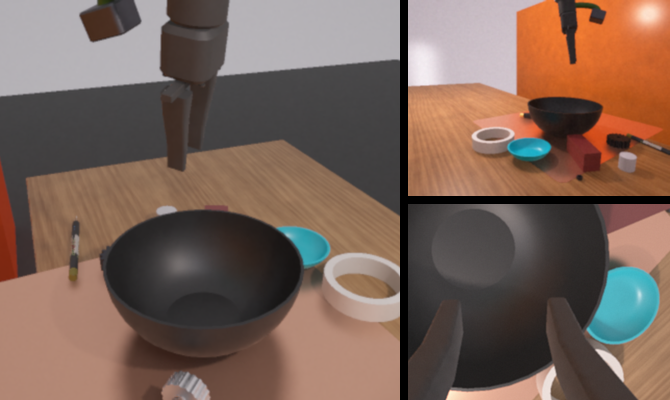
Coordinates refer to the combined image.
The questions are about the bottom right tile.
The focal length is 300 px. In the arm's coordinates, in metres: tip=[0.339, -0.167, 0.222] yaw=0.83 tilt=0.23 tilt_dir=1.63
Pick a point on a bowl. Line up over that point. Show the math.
Bowl: at (472, 249)
Spot straight below the gripper: (471, 233)
Gap right in the image ≈ -0.001 m
Gap up in the image ≈ -0.016 m
Image right, in the arm's axes = (cos(yaw), sin(yaw)) = (cos(0.83), sin(0.83)) = (0.675, 0.738)
Image up, in the arm's axes = (-sin(yaw), cos(yaw)) = (-0.738, 0.675)
Move = gap right * image right + gap up * image up = -0.001 * (0.675, 0.738) + (-0.016) * (-0.738, 0.675) = (0.011, -0.012) m
Target = tip + move = (0.339, -0.167) + (0.011, -0.012) = (0.350, -0.179) m
Distance to move = sqrt(0.011^2 + (-0.012)^2) = 0.016 m
Lined up before moving (within 0.02 m)? 0.016 < 0.02, so yes
